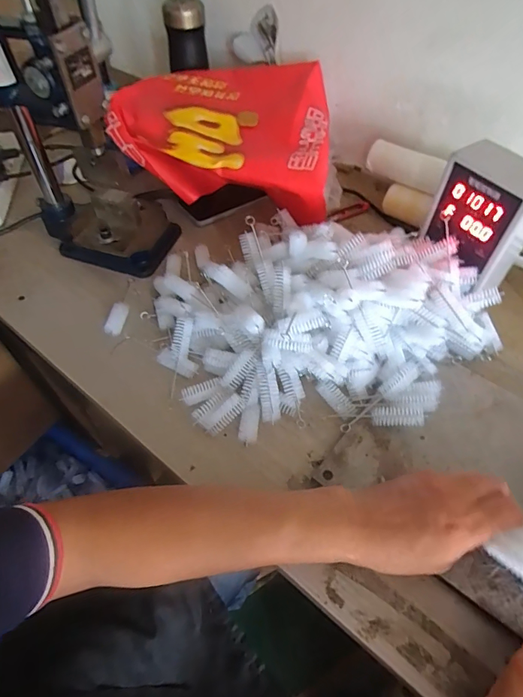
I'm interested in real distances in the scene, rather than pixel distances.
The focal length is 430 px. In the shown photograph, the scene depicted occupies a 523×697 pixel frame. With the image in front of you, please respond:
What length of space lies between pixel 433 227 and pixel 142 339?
39.7 cm

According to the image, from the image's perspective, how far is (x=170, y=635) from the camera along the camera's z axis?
46.1 cm

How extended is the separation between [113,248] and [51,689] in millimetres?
496

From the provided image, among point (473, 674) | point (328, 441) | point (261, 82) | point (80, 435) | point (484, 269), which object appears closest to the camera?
point (473, 674)

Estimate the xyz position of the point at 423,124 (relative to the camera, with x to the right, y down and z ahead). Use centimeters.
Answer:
(26.1, -36.1, 68.7)

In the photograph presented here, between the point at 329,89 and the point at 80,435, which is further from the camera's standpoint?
the point at 80,435

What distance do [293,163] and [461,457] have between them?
41.7 cm

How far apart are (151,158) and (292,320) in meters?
0.363

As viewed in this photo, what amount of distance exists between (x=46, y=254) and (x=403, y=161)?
0.557 m

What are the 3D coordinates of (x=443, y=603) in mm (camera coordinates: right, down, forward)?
(158, 221, 370)

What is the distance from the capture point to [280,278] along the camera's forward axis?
491 mm

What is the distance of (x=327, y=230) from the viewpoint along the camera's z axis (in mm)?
494

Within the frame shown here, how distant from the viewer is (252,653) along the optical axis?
46.6 centimetres

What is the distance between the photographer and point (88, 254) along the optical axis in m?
0.617

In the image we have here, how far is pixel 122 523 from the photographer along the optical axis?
0.353 meters

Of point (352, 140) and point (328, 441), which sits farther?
point (352, 140)

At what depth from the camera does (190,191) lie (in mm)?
648

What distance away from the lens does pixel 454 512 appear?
0.325 m

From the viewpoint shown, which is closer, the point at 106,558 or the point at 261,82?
the point at 106,558

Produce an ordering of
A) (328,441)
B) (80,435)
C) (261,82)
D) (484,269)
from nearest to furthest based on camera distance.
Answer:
(328,441), (484,269), (261,82), (80,435)

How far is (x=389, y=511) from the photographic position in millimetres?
345

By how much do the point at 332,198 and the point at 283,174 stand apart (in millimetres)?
160

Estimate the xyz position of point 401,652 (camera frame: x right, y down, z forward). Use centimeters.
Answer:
(11.4, 24.7, 34.7)
